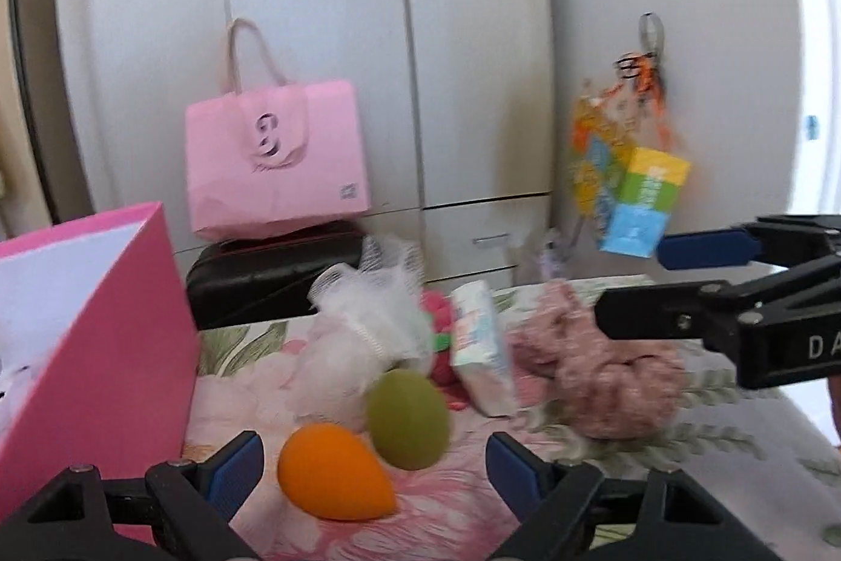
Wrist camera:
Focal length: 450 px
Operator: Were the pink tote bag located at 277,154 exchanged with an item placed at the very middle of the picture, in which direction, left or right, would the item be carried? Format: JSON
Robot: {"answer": "left"}
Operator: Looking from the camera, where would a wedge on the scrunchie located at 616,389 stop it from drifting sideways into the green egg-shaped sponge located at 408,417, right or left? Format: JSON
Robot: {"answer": "left"}
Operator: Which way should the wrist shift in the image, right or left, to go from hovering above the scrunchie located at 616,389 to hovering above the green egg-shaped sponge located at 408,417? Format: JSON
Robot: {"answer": "left"}
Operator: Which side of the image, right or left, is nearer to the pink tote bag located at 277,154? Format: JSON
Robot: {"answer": "left"}
